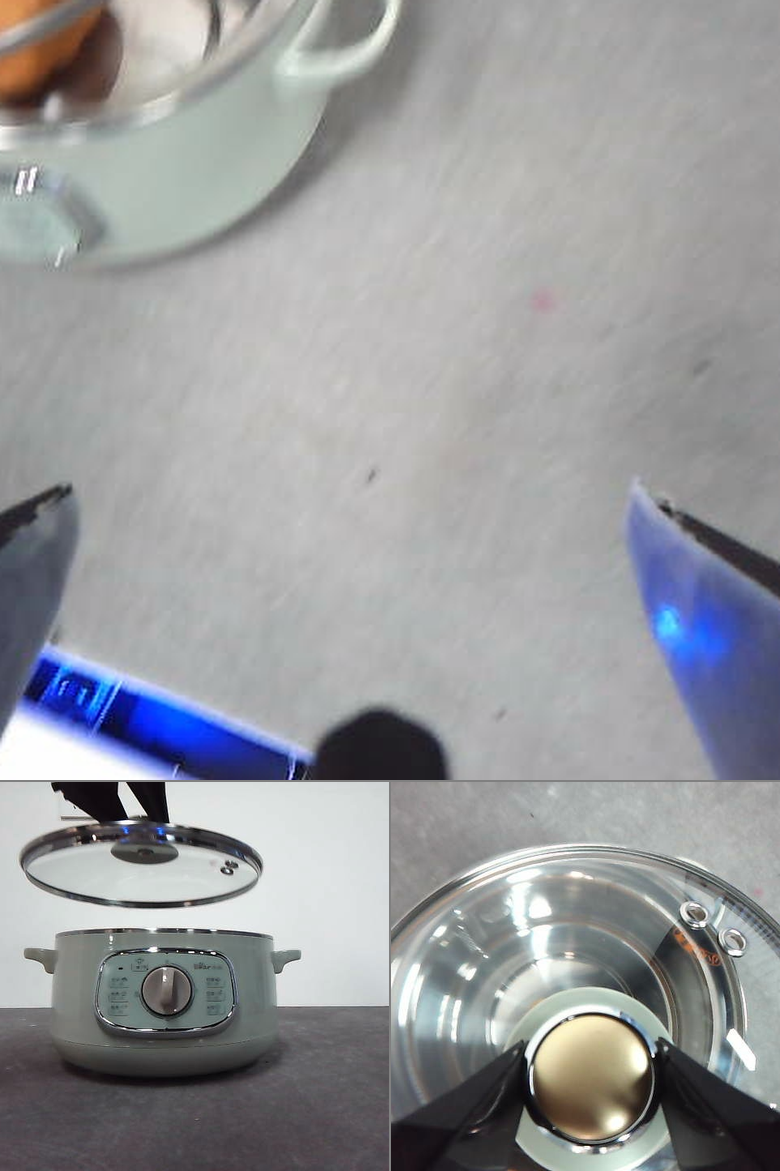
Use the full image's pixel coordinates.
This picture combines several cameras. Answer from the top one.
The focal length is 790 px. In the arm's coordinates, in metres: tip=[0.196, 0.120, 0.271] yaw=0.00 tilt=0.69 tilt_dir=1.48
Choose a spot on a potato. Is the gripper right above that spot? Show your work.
Potato: pixel (9, 12)
Spot straight below the gripper: (321, 574)
Offset right in the picture ≈ -0.139 m
Offset up in the picture ≈ 0.219 m
Picture right, in the arm's axes = (cos(yaw), sin(yaw)) = (cos(0.00), sin(0.00)) = (1.000, 0.000)
Picture up, in the arm's axes = (-sin(yaw), cos(yaw)) = (0.000, 1.000)
Move = offset right × picture right + offset up × picture up = -0.139 × (1.000, 0.000) + 0.219 × (0.000, 1.000) = (-0.139, 0.219) m
Goal = tip + move = (0.196, 0.120) + (-0.139, 0.219) = (0.057, 0.339) m
Distance to move = √((-0.139)² + 0.219²) = 0.259 m
Lined up (within 0.02 m)? 0.259 ≥ 0.02, so no
